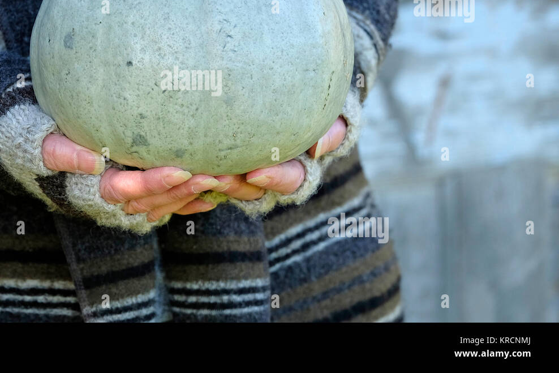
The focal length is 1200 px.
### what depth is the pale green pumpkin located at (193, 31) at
approximately 79.4 centimeters

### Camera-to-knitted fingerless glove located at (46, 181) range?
approximately 83.1 centimeters

